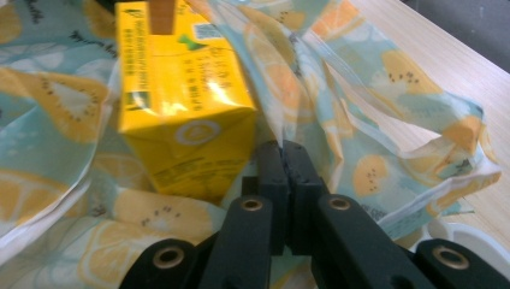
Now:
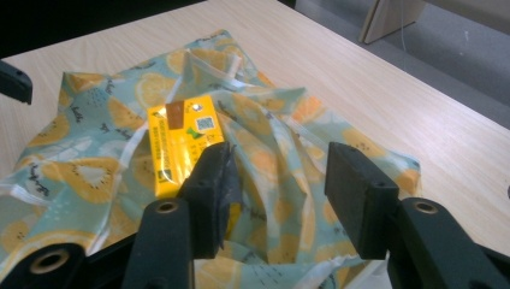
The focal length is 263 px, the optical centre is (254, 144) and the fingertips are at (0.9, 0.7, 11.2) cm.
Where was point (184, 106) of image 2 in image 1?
[176, 5]
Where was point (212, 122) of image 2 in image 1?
[218, 30]
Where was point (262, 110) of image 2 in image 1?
[283, 30]
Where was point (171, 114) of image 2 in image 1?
[156, 15]
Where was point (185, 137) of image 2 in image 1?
[176, 48]
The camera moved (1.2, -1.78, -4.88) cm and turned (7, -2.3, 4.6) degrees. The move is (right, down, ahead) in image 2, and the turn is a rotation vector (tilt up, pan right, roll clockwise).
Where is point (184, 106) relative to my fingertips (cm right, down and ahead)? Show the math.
In image 1: (176, 5)
Lens distortion: small
Corrected for the turn = (176, 5) rotated by (-7, 2.3, -4.6) degrees = (182, 51)
Shift in y = 51 - 106 = -55 px
Pixels from centre = 51 - 144 = -93 px
Depth = (focal length * move down - pixels from centre * move ahead) / shift = (263 * (-1.78) - (-93) * (-4.88)) / (-55) = (-468.14 - 453.84) / (-55) = -921.98 / (-55) = 16.8 cm
Right of the camera = (x - centre x) * depth / focal length = (184 - 254) * 16.8 / 263 = -4.5 cm
Down from the camera = (y - centre y) * depth / focal length = (106 - 144) * 16.8 / 263 = -2.4 cm
Offset = (right, down, depth) - fingertips = (-4.5, -2.4, 16.8) - (0.9, 0.7, 11.2) = (-5.4, -3.1, 5.6) cm
Between the fingers? no
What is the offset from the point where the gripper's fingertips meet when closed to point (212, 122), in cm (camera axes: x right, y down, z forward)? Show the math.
In image 1: (218, 30)
Lens distortion: small
Corrected for the turn = (218, 30) rotated by (-7, 2.3, -4.6) degrees = (223, 69)
Shift in y = 69 - 122 = -53 px
Pixels from centre = 69 - 144 = -75 px
Depth = (focal length * move down - pixels from centre * move ahead) / shift = (263 * (-1.78) - (-75) * (-4.88)) / (-53) = (-468.14 - 366) / (-53) = -834.14 / (-53) = 15.7 cm
Right of the camera = (x - centre x) * depth / focal length = (212 - 254) * 15.7 / 263 = -2.5 cm
Down from the camera = (y - centre y) * depth / focal length = (122 - 144) * 15.7 / 263 = -1.3 cm
Offset = (right, down, depth) - fingertips = (-2.5, -1.3, 15.7) - (0.9, 0.7, 11.2) = (-3.4, -2.0, 4.5) cm
Between the fingers? no
